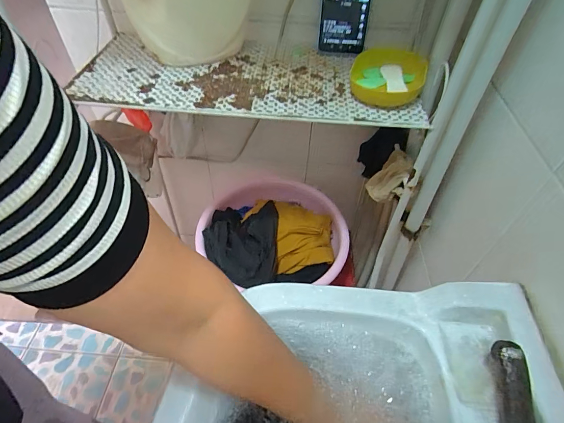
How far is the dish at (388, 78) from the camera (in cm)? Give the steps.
Opposite edges: (349, 76), (426, 76)
True span ≈ 11.9 cm
Span in the image = 426 − 349 = 77 px
Focal length ≈ 340 px
Depth = focal length × true span ÷ span in the image = 340 × 11.9 ÷ 77 = 52.5 cm
